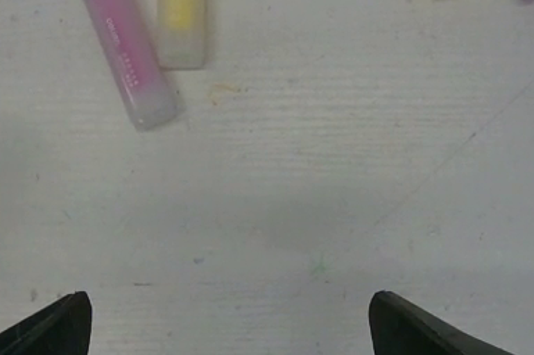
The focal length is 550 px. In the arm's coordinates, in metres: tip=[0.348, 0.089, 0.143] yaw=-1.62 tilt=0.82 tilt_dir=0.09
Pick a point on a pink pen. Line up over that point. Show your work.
Pink pen: at (128, 31)
Where the gripper would land: (270, 232)
Error right in the picture ≈ -0.069 m
Error up in the picture ≈ 0.100 m
Picture right, in the arm's axes = (cos(yaw), sin(yaw)) = (cos(-1.62), sin(-1.62)) = (-0.049, -0.999)
Picture up, in the arm's axes = (-sin(yaw), cos(yaw)) = (0.999, -0.049)
Move = error right × picture right + error up × picture up = -0.069 × (-0.049, -0.999) + 0.100 × (0.999, -0.049) = (0.103, 0.064) m
Goal = tip + move = (0.348, 0.089) + (0.103, 0.064) = (0.451, 0.153) m
Distance to move = √(0.103² + 0.064²) = 0.121 m
Lined up already (within 0.02 m)? 0.121 ≥ 0.02, so no
